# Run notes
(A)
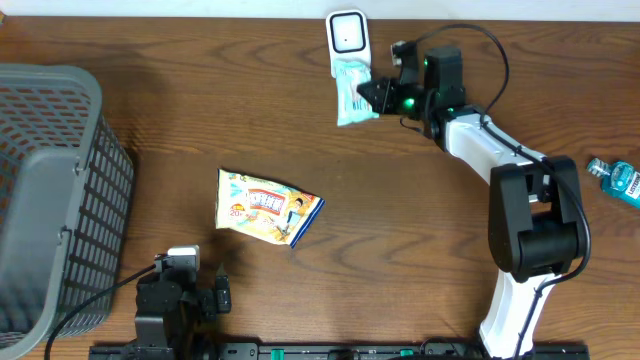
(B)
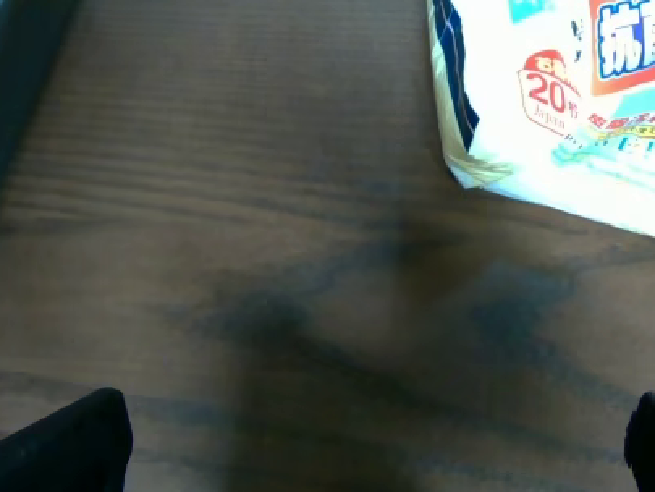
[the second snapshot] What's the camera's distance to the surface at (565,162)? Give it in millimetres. 163
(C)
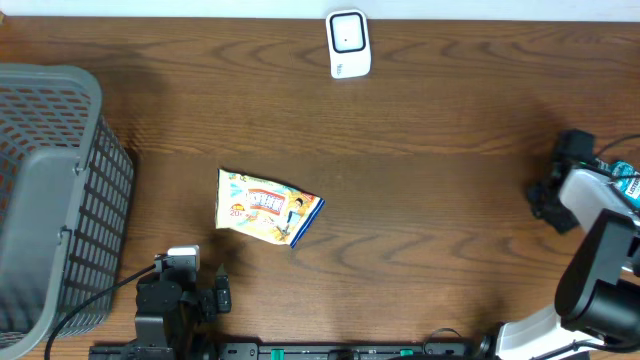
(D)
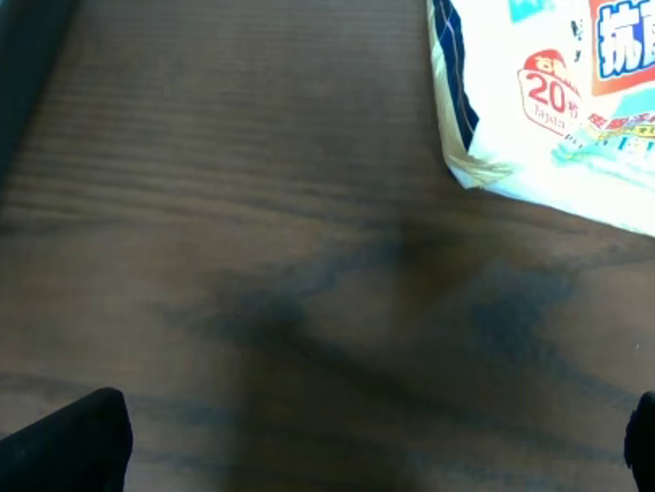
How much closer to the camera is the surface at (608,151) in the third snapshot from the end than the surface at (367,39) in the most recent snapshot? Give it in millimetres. 71
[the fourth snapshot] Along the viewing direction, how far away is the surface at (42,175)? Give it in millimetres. 225
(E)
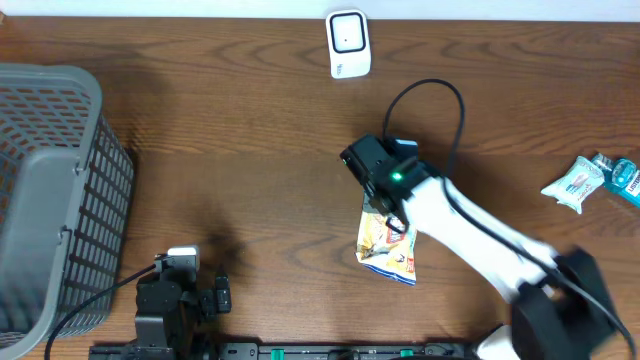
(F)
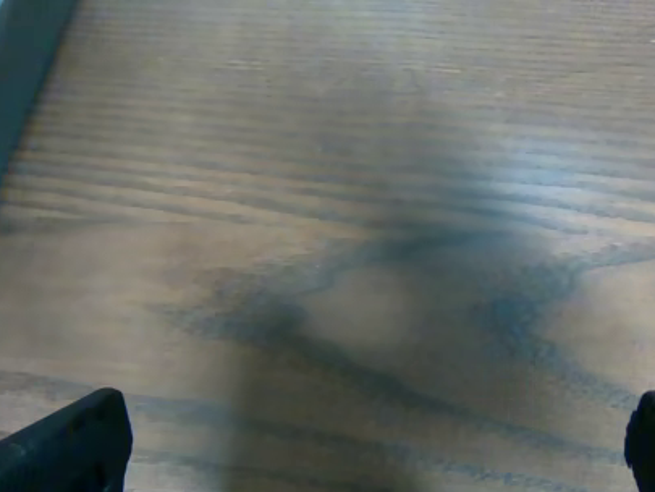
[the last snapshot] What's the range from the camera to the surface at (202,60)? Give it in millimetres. 239
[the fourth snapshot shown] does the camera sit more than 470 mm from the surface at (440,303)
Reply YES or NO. NO
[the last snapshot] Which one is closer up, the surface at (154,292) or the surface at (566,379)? surface at (566,379)
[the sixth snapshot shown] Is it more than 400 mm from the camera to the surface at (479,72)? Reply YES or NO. NO
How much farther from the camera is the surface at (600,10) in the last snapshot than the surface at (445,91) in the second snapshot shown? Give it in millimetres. 51
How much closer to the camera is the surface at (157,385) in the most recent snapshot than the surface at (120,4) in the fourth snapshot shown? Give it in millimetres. 69
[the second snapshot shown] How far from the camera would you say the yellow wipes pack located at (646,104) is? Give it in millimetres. 168
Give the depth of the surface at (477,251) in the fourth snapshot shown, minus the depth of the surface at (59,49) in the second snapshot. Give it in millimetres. -56
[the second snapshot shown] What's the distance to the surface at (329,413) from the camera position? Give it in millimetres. 179
